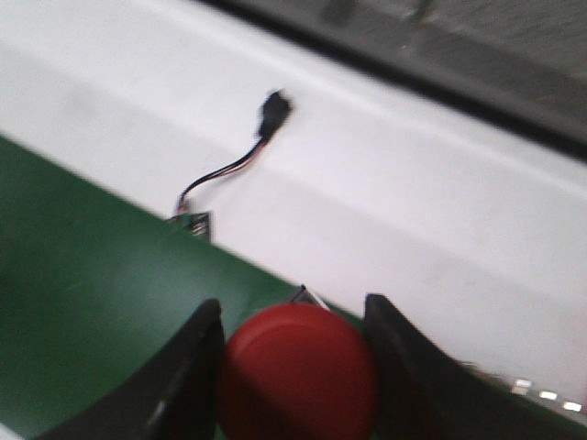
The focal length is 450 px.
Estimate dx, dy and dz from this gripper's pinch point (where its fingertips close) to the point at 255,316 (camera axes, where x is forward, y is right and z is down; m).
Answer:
(-0.016, -0.010, -0.008)

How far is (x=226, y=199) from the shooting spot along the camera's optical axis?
0.350 m

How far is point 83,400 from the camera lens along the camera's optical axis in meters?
0.263

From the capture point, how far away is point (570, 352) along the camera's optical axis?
29.6cm

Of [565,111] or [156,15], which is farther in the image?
[156,15]

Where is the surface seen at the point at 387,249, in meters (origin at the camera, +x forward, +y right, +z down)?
(0.328, 0.066, 0.029)

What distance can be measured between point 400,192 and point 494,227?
7.0cm

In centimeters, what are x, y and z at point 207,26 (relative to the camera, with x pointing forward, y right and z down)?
(39.3, -7.7, -16.0)

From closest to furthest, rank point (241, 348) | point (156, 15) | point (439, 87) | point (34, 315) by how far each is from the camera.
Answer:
point (241, 348) < point (34, 315) < point (439, 87) < point (156, 15)

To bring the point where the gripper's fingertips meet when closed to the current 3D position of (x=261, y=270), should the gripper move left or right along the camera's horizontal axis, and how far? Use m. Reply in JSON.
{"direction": "left", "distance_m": 0.022}

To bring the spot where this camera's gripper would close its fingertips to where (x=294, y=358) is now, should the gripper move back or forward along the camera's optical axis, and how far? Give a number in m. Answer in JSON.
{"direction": "back", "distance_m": 0.024}

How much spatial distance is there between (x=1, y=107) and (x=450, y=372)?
1.451 feet

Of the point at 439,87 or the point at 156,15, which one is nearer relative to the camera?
the point at 439,87

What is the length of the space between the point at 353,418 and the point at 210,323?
35 millimetres

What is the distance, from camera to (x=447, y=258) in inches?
12.69

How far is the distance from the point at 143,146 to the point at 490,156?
10.70 inches

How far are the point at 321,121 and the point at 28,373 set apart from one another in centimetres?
26.2

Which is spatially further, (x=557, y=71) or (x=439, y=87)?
(x=439, y=87)

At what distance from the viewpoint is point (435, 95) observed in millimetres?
353

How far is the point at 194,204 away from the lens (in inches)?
13.75

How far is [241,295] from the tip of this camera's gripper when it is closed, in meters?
0.155

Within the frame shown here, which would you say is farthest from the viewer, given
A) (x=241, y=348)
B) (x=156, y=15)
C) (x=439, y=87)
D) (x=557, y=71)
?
(x=156, y=15)

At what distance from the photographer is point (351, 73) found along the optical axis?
365 millimetres

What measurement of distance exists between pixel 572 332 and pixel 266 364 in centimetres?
28.5

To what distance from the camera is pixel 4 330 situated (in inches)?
10.96

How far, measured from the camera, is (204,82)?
1.244 ft

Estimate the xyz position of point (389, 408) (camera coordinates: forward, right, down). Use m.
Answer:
(0.092, 0.019, 0.040)
